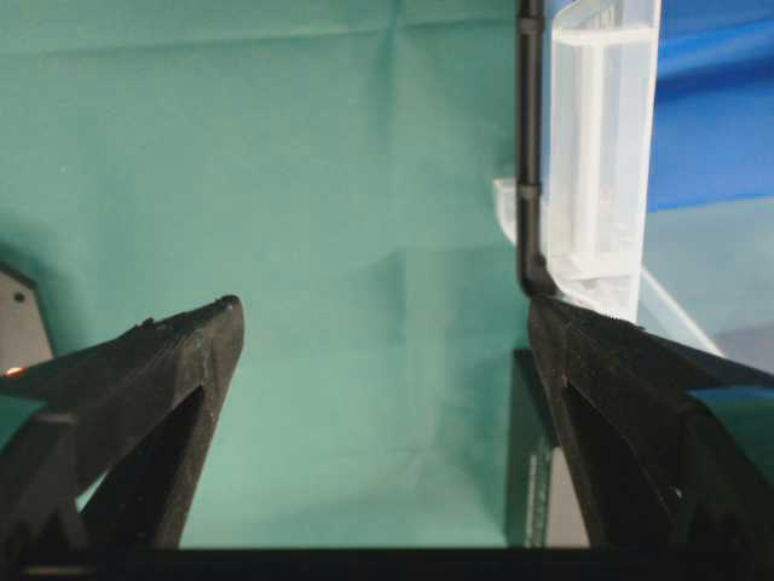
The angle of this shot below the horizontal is 63 degrees.
